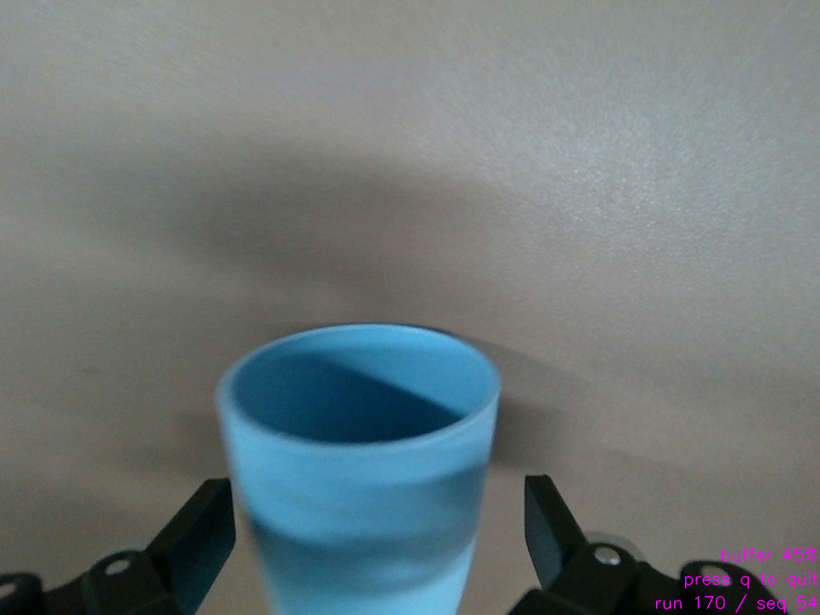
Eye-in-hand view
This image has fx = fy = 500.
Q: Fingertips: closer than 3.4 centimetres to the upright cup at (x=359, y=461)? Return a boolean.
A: false
